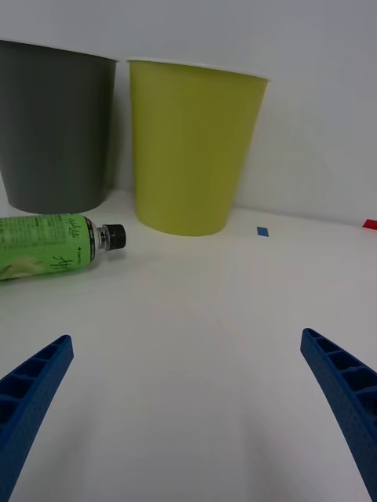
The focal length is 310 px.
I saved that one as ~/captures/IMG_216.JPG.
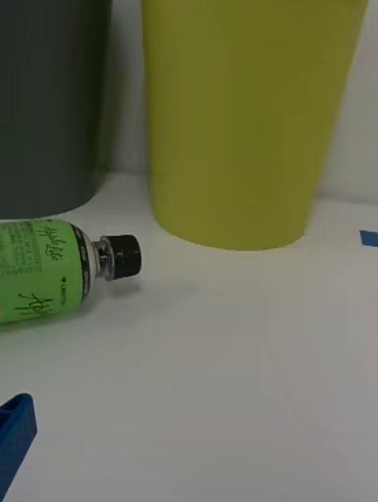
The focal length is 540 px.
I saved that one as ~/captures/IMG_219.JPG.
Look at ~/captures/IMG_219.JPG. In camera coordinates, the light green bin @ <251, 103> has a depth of 418 millimeters.
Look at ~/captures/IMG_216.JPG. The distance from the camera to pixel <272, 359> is 279 millimeters.
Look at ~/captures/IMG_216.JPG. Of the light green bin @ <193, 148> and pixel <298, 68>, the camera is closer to the light green bin @ <193, 148>.
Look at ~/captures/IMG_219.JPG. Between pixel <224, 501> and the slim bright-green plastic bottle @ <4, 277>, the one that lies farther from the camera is the slim bright-green plastic bottle @ <4, 277>.
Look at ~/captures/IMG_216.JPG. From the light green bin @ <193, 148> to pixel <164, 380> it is 290 millimeters.
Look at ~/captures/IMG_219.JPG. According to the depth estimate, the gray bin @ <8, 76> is 449 millimeters from the camera.
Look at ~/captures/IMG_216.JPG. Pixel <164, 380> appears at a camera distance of 245 millimeters.
